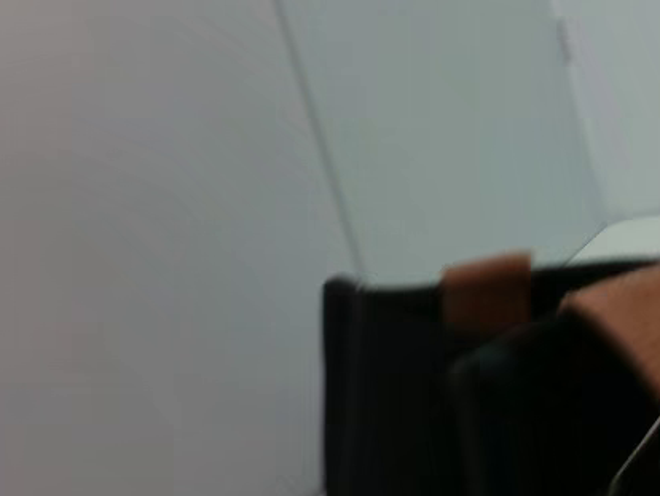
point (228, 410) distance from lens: 56 cm
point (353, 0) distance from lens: 68 cm
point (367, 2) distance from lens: 69 cm
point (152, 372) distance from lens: 52 cm
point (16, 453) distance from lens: 45 cm
